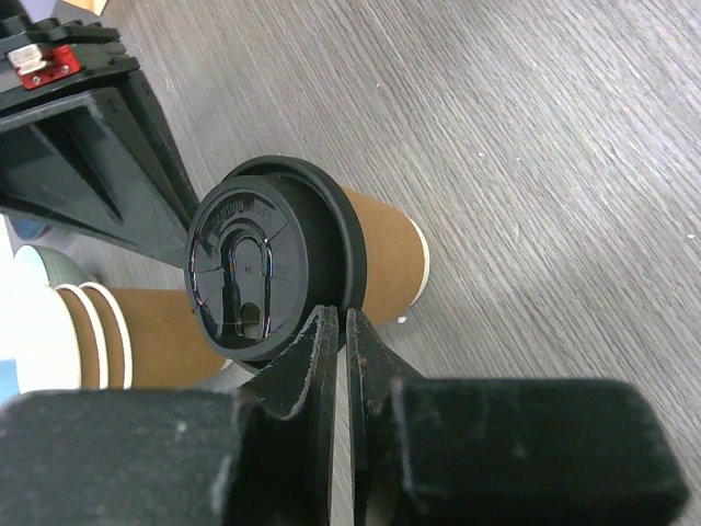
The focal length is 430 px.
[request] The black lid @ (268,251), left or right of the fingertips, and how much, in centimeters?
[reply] 2.5 cm to the left
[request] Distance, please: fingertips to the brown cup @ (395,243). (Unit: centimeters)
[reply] about 5.0 cm
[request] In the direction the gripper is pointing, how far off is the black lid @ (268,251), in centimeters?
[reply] about 1.9 cm
